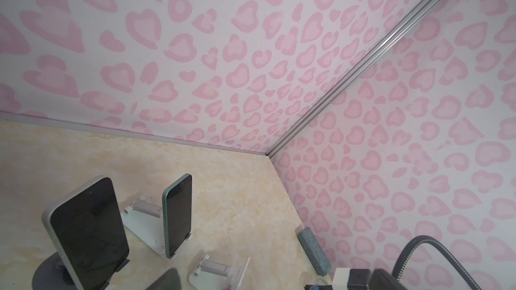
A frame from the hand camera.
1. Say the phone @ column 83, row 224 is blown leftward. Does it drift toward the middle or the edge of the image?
the edge
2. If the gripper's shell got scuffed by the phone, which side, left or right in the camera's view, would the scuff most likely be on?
left
